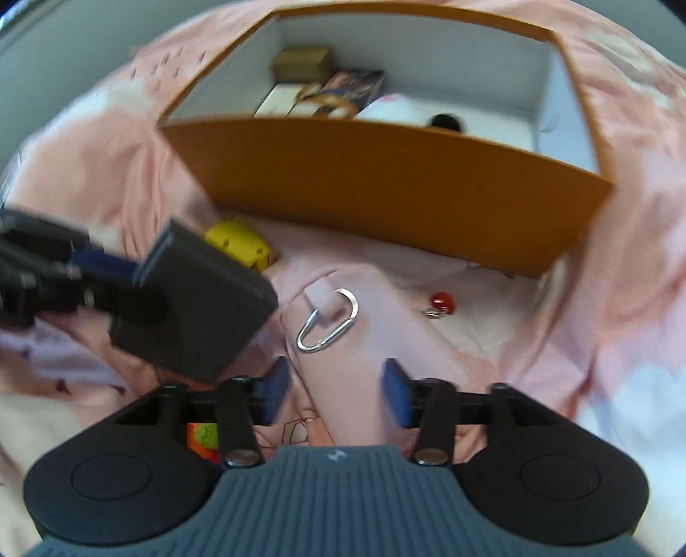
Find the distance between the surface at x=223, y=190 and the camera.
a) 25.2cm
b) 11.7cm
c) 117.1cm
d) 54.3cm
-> a)
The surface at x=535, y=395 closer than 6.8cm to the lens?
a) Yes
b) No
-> b)
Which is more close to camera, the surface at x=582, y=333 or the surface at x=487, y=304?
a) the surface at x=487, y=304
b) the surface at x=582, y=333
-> b)
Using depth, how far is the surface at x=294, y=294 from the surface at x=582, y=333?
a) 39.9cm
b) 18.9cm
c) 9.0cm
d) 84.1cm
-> b)
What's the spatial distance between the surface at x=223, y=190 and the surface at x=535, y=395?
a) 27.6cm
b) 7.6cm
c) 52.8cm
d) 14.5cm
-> a)
